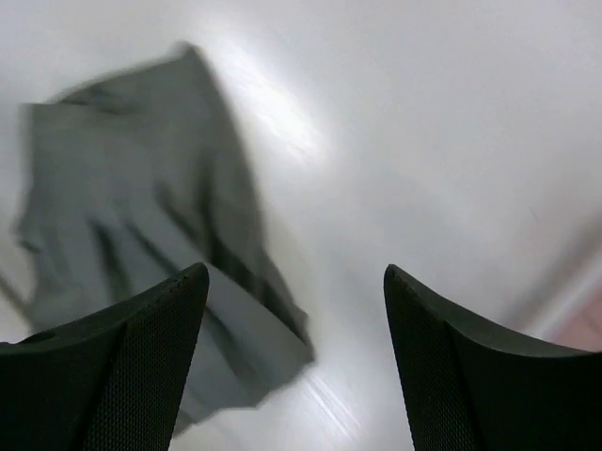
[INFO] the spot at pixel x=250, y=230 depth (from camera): 14.7 in.
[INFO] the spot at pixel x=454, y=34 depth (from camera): 14.4 in.
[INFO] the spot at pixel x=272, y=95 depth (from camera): 15.4 in.
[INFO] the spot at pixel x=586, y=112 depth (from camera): 14.3 in.
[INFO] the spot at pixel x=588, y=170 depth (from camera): 14.6 in.
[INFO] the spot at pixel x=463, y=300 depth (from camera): 15.7 in.
